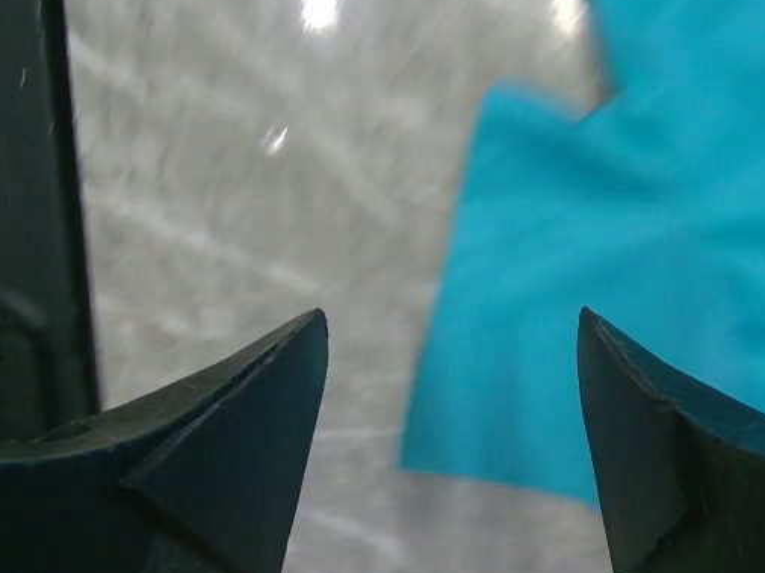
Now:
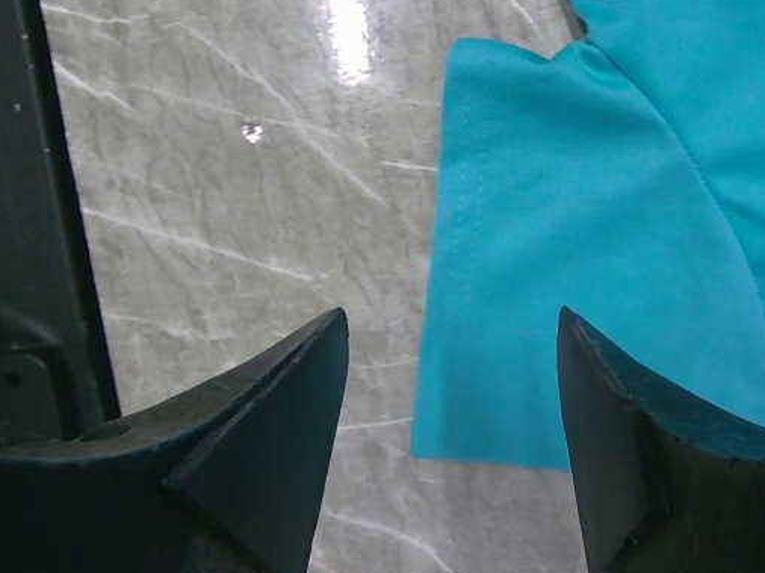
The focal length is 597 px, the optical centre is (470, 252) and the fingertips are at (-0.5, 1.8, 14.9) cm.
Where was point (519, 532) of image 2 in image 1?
[487, 541]
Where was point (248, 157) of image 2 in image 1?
[267, 163]
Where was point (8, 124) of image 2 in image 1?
[11, 97]
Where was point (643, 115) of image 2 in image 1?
[657, 180]
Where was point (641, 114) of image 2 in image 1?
[656, 178]
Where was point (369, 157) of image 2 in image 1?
[390, 178]
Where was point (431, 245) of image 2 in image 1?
[440, 270]
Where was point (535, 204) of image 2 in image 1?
[544, 246]
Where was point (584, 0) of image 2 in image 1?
[622, 66]
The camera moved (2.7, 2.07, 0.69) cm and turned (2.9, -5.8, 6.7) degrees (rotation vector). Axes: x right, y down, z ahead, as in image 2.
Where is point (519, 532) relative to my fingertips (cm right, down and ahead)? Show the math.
Same point in image 1: (487, 541)
Lens distortion: small
Corrected for the turn = (487, 541) rotated by (-2.9, 5.8, -6.7) degrees = (586, 575)
Disparity in x = 586 - 519 = 67 px
Pixels from centre = 586 - 470 = 116 px
Depth = (focal length * move right - pixels from centre * move ahead) / disparity = (597 * 2.7 - 116 * 0.69) / 67 = (1611.9 - 80.04) / 67 = 1531.86 / 67 = 22.9 cm
Right of the camera = (x - centre x) * depth / focal length = (519 - 470) * 22.9 / 597 = 1.9 cm
Down from the camera = (y - centre y) * depth / focal length = (532 - 252) * 22.9 / 597 = 10.7 cm
Offset = (right, down, depth) - fingertips = (1.9, 10.7, 22.9) - (-0.5, 1.8, 14.9) = (2.4, 8.9, 8.0) cm
Would closing now pinch that exact spot? no
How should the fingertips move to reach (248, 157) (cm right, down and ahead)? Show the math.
Same point in image 1: (267, 163)
Lens distortion: small
Corrected for the turn = (267, 163) rotated by (-2.9, 5.8, -6.7) degrees = (326, 216)
Disparity in x = 326 - 248 = 78 px
Pixels from centre = 326 - 470 = -144 px
Depth = (focal length * move right - pixels from centre * move ahead) / disparity = (597 * 2.7 - (-144) * 0.69) / 78 = (1611.9 - (-99.36)) / 78 = 1711.26 / 78 = 21.9 cm
Right of the camera = (x - centre x) * depth / focal length = (248 - 470) * 21.9 / 597 = -8.1 cm
Down from the camera = (y - centre y) * depth / focal length = (157 - 252) * 21.9 / 597 = -3.5 cm
Offset = (right, down, depth) - fingertips = (-8.1, -3.5, 21.9) - (-0.5, 1.8, 14.9) = (-7.6, -5.3, 7.0) cm
Would closing now pinch that exact spot? no
